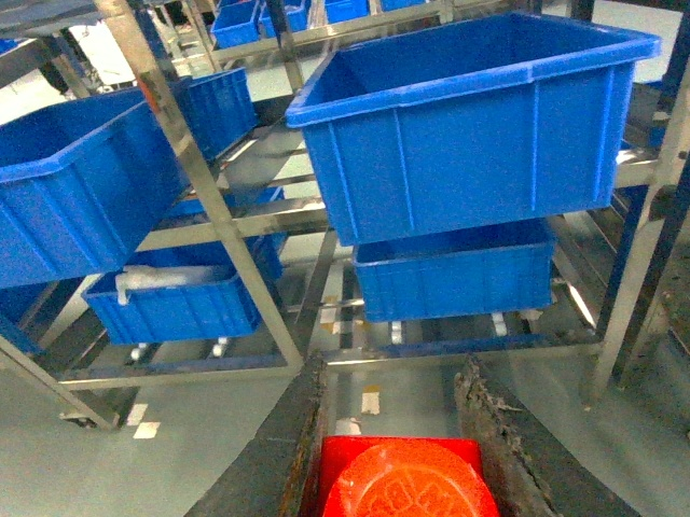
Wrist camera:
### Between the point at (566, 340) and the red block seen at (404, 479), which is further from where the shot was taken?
the point at (566, 340)

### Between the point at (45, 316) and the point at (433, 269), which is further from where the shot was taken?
the point at (45, 316)

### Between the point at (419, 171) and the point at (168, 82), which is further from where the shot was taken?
the point at (168, 82)

